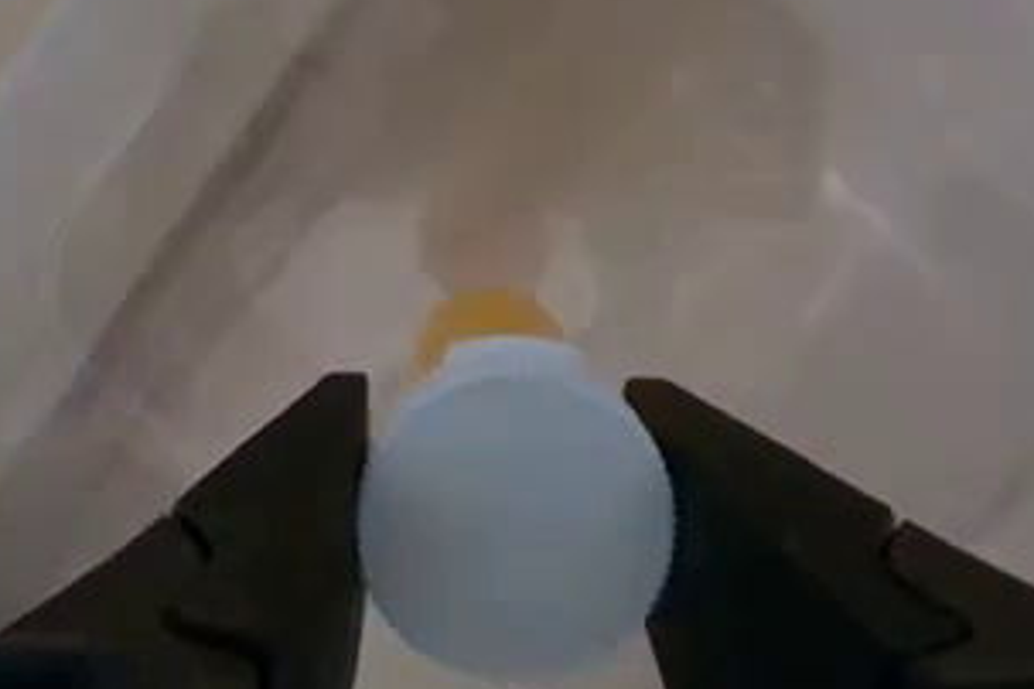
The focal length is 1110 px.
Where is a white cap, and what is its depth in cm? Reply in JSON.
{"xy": [517, 489], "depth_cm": 9.1}
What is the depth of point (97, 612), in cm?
6.1
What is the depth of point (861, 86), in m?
0.168
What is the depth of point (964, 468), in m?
0.186
